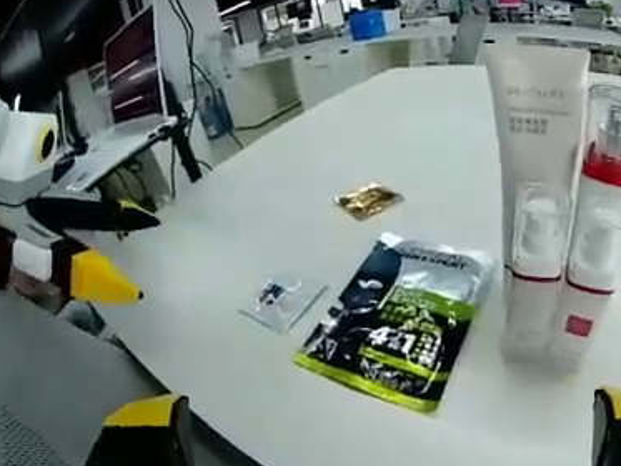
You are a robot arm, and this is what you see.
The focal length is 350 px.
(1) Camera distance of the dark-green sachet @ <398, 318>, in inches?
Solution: 10.0 inches
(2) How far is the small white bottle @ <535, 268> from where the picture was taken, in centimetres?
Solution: 14.4 centimetres
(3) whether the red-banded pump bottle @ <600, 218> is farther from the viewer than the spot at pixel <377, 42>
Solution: no
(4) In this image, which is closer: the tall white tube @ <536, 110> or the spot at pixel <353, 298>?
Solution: the tall white tube @ <536, 110>
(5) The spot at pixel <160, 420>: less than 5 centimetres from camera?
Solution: no
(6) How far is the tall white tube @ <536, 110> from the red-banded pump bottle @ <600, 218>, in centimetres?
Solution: 7.2 centimetres
